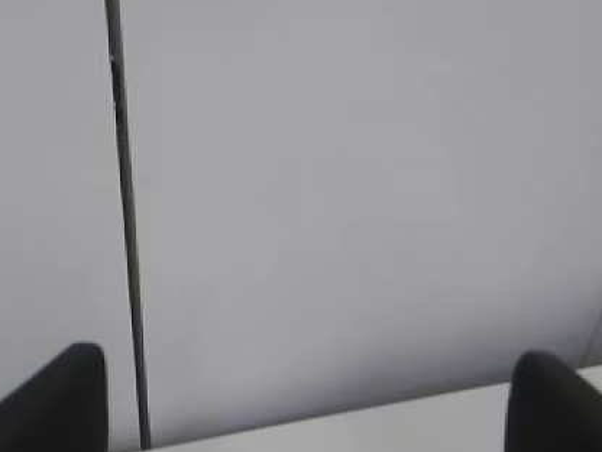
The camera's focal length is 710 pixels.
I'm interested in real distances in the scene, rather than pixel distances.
Prompt: Please estimate how far the point at (332, 113) lies from the point at (361, 67).
Response: 3.1cm

Prompt: dist the point at (397, 123) to the point at (524, 245)?
Response: 17.8cm

Prompt: Is it the point at (332, 113) or the point at (524, 245) that's farther from the camera?
Response: the point at (524, 245)

Prompt: What is the Euclidean distance between the point at (42, 145) and the point at (157, 57)?
Response: 7.3cm

